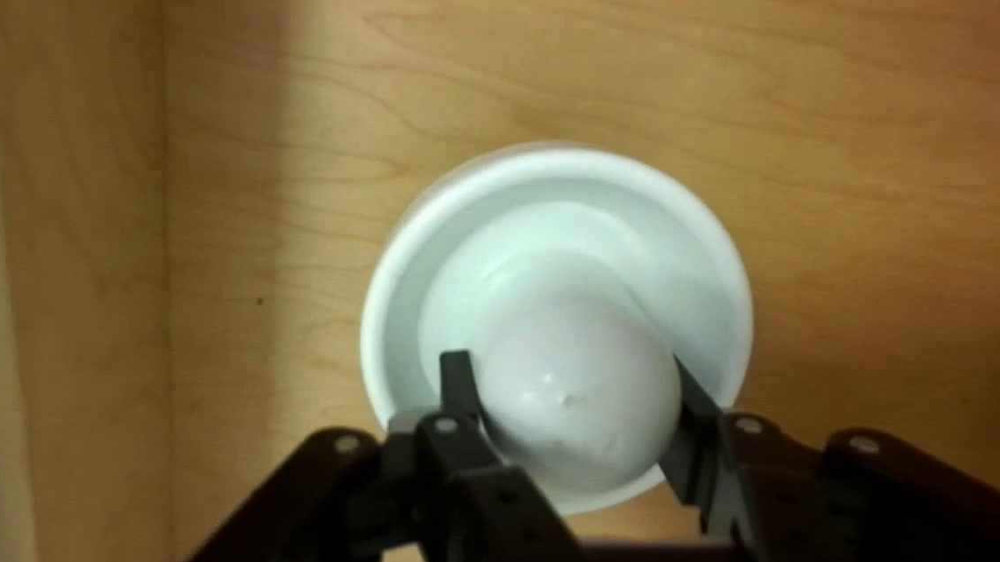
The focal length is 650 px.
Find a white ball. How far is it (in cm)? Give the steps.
Location: (575, 369)
Edge pixels: (558, 300), (605, 488)
Size in pixels = √((605 − 558)² + (488 − 300)²) = 194 px
Actual size ≈ 4.3 cm
Distance from the camera = focal length × actual size ÷ size in pixels = 650 × 4.3 ÷ 194 = 14.4 cm
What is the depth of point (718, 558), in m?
0.09
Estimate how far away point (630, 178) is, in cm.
15.1
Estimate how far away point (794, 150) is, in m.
0.22
